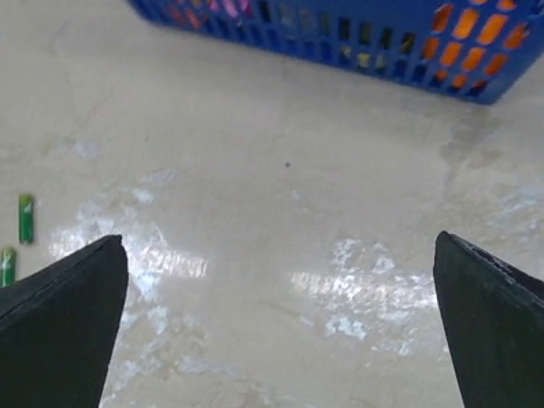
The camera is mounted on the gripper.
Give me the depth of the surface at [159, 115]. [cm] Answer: About 47.4 centimetres.
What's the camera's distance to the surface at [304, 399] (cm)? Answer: About 39.3 centimetres.
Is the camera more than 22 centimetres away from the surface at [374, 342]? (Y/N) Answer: Y.
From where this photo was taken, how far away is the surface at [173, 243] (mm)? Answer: About 439 millimetres.
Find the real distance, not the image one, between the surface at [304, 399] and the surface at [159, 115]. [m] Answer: About 0.263 metres.
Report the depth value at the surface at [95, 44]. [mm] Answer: About 504 millimetres.
